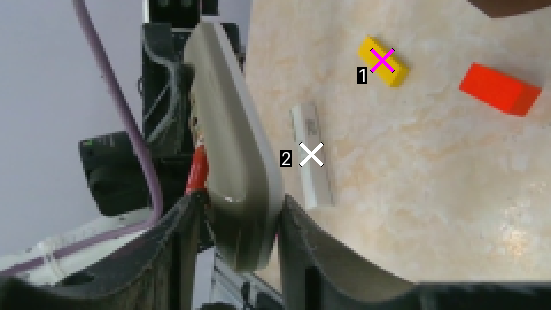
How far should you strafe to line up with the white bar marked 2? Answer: 9.1 cm to the right
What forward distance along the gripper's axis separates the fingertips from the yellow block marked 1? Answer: About 27.9 cm
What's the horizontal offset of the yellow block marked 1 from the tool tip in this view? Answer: 15.7 cm to the right
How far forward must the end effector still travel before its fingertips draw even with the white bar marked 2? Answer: About 25.8 cm
